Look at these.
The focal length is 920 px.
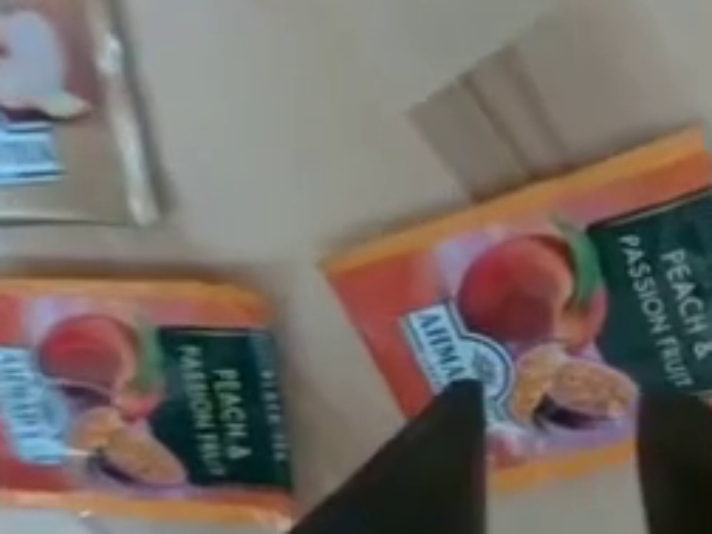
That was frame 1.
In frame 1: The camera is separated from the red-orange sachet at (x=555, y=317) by 18 cm.
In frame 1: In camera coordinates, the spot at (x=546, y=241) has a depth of 17 cm.
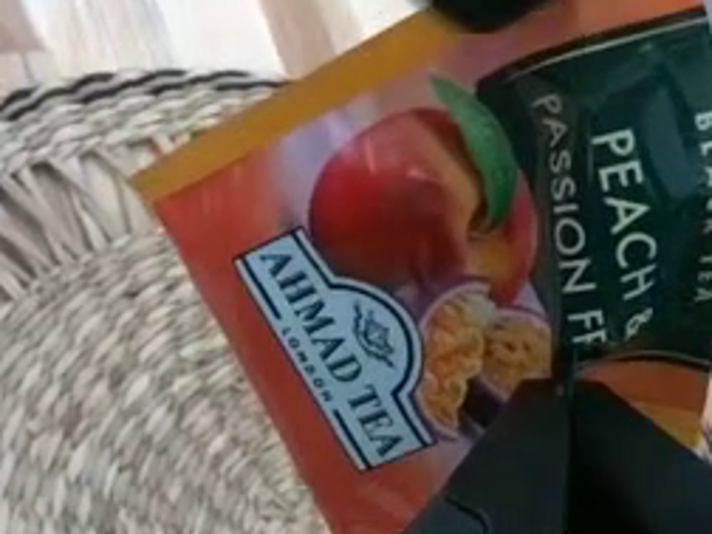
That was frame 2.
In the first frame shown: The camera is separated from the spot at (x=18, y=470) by 23 cm.
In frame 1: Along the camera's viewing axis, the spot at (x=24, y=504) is 23 cm out.
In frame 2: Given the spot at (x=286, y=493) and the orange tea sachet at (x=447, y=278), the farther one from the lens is the spot at (x=286, y=493).
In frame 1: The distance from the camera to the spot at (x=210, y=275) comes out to 19 cm.
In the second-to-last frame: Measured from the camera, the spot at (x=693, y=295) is 17 cm away.
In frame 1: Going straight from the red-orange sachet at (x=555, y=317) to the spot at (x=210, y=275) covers 7 cm.
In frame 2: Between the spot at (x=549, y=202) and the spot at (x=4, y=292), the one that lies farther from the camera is the spot at (x=4, y=292).
